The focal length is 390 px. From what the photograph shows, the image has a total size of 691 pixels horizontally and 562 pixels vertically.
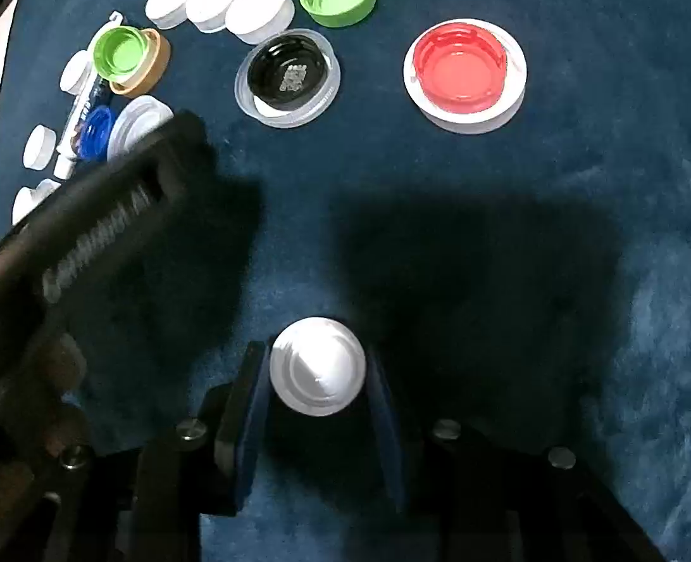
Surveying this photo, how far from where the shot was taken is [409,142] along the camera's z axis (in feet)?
0.402

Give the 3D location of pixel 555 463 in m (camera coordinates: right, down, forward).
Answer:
(0.044, 0.038, 0.067)

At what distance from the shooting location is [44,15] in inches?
9.16

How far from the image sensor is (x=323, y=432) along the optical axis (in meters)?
0.128

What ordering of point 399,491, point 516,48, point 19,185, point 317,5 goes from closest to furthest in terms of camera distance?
point 399,491, point 516,48, point 317,5, point 19,185

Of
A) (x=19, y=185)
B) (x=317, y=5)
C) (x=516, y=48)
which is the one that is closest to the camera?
(x=516, y=48)

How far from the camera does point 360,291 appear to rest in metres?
0.126

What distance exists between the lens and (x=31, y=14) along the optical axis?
0.246 m

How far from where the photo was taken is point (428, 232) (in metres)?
0.120

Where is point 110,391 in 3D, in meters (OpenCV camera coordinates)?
(-0.117, 0.057, 0.164)

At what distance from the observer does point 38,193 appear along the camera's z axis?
0.184 meters

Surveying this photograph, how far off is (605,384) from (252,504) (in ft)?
0.449

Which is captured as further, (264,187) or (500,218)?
(264,187)

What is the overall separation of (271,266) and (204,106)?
81mm

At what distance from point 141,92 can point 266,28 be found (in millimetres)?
78

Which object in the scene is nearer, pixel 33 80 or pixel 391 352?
pixel 391 352

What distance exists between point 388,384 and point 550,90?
107 millimetres

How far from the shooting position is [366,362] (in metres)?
0.118

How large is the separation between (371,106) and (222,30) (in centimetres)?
9.3

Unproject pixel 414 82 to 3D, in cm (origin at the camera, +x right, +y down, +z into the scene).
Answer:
(2.4, -6.4, 11.3)

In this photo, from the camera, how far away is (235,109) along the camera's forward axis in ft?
0.478

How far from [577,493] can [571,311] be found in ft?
0.198
